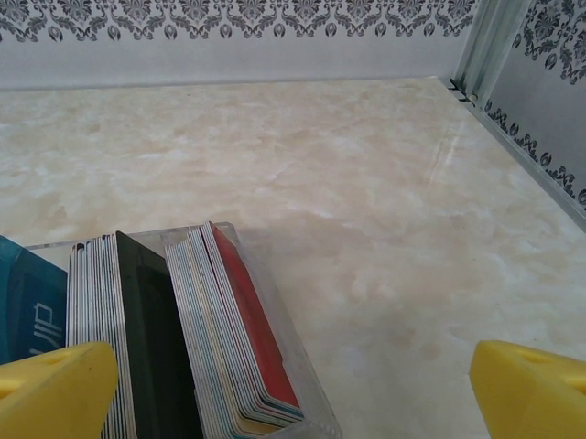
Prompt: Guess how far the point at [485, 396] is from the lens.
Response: 8.8 cm

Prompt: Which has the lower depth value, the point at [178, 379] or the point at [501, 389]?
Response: The point at [501, 389]

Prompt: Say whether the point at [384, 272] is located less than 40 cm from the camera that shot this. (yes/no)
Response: Yes

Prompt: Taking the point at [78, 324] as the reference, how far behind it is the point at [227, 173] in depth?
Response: 16.7 cm

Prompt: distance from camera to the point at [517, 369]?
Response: 7.6 cm

